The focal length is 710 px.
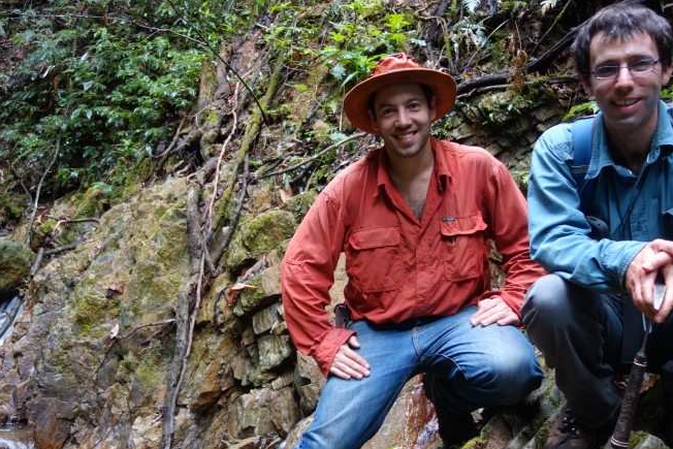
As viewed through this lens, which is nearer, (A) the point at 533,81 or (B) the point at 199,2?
(A) the point at 533,81

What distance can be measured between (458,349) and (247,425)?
9.55 ft

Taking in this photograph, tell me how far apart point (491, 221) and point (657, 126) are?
0.90 m

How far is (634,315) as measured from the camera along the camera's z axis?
2.65 m

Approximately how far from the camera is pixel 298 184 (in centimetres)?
641

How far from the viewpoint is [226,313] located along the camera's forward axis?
19.4 ft

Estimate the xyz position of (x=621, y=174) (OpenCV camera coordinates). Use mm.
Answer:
(1011, -175, 2587)

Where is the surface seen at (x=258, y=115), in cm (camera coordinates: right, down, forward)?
(-84, -117, 758)

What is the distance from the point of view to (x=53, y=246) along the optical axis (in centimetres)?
968

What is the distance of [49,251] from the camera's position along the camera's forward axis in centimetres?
953

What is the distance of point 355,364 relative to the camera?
3.06 metres

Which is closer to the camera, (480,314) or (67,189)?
(480,314)

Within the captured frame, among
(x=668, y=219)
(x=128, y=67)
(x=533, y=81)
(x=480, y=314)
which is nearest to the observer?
(x=668, y=219)

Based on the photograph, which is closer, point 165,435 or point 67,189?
point 165,435

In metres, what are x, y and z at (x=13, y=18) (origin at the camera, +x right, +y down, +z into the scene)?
(-6.48, -4.15, 13.93)

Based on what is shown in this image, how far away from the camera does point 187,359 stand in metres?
6.11

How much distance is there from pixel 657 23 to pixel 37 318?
7.08 m

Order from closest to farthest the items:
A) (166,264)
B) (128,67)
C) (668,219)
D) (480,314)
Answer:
1. (668,219)
2. (480,314)
3. (166,264)
4. (128,67)

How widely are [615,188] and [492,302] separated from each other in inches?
29.2

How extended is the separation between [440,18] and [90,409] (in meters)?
4.82

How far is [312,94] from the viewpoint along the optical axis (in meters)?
7.25

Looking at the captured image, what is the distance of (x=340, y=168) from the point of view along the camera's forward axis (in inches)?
231

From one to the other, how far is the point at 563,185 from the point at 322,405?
1347 mm
